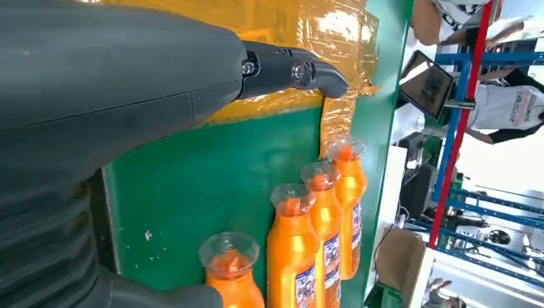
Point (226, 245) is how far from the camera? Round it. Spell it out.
twenty-nine centimetres
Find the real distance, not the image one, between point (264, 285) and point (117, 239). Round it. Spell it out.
twenty-six centimetres
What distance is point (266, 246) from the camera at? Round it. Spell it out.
forty-one centimetres
